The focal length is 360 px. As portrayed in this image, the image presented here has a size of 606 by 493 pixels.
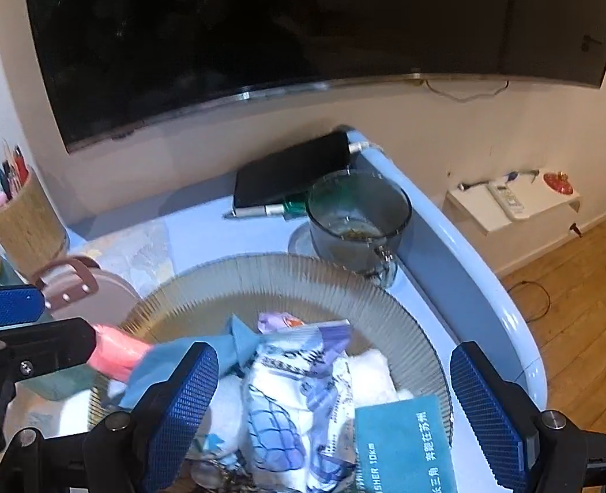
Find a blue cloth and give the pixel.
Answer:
(166,363)

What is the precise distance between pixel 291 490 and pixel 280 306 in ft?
0.588

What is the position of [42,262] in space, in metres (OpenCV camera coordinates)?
(-0.366, 0.023, 0.396)

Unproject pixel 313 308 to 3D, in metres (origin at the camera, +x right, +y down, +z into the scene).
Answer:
(0.009, 0.058, 0.329)

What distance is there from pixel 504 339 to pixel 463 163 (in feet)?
1.638

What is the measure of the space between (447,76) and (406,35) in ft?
0.305

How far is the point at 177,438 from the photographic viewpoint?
3.10 inches

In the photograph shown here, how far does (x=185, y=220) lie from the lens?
1.492 feet

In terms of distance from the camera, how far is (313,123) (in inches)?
19.57

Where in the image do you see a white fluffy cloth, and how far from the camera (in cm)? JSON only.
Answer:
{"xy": [374, 369], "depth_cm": 22.6}

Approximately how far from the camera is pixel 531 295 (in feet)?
3.411

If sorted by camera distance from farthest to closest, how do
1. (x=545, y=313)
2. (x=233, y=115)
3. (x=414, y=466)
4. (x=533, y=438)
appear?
(x=545, y=313) → (x=233, y=115) → (x=414, y=466) → (x=533, y=438)

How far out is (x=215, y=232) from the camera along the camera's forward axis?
1.430 feet

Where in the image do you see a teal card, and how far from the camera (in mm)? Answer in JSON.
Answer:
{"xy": [403, 467], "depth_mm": 171}

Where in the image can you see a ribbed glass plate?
(270, 273)

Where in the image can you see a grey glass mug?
[357, 213]

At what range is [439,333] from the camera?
0.328m

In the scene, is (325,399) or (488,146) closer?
(325,399)

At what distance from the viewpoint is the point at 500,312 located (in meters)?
0.269

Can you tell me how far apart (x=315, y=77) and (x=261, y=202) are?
0.168 m

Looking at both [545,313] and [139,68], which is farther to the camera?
[545,313]

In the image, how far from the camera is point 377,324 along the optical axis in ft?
1.013
